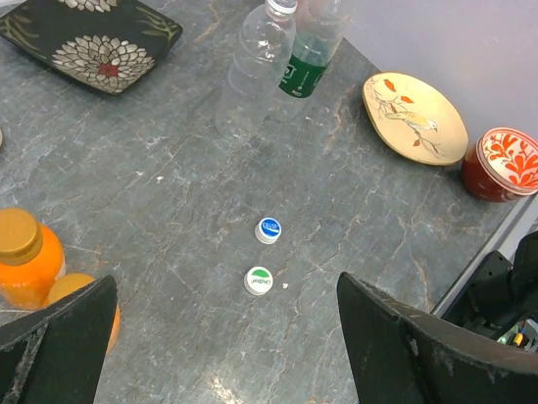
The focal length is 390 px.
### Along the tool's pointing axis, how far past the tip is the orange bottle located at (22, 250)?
0.094 metres

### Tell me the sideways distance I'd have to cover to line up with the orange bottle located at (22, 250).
Left 0.155 metres

